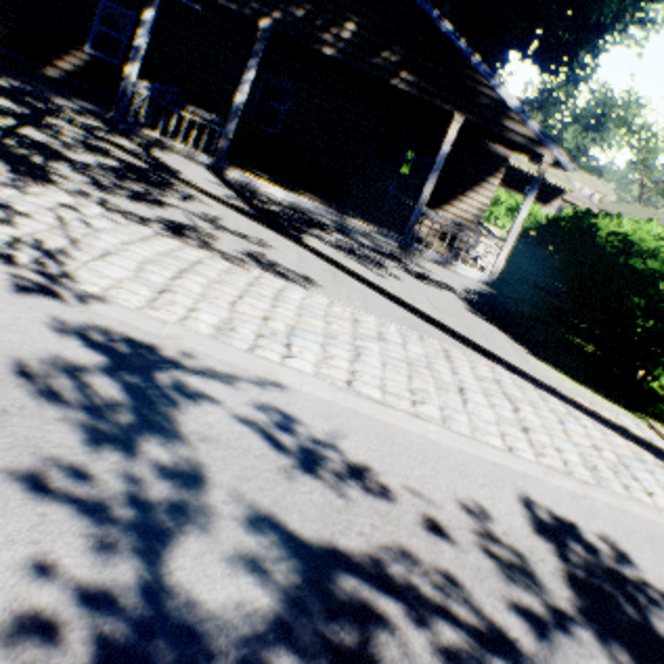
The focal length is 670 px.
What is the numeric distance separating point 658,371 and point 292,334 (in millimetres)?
6205

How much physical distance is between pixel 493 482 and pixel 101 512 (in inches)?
135

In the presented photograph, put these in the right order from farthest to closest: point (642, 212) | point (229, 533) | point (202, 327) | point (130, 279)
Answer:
1. point (642, 212)
2. point (130, 279)
3. point (202, 327)
4. point (229, 533)

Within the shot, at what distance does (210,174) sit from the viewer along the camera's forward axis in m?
15.9

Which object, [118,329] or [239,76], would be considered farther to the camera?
[239,76]

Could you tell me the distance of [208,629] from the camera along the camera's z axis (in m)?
3.33

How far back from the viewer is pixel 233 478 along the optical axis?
4.58m

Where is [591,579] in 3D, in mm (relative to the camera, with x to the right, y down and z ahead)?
(2008, 1902, 4978)

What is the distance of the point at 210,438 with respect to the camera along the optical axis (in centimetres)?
494

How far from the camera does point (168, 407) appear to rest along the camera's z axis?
16.9 feet

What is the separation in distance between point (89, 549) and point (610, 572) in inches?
152

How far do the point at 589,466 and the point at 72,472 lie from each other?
5.42m

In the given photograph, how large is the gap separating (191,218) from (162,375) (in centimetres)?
599

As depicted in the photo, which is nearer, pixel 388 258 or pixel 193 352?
pixel 193 352

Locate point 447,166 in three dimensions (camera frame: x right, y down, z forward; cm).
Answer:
(380, -537, 2126)

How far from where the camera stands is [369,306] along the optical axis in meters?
10.3

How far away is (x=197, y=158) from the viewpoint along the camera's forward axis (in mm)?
16709

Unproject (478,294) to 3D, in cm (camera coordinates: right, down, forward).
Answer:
(347, -88, 1530)

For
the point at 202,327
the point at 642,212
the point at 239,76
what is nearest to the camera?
the point at 202,327

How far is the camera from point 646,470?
781cm

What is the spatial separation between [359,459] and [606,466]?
11.8ft

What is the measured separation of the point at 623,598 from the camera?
4.88 meters

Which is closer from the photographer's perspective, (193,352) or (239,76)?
(193,352)
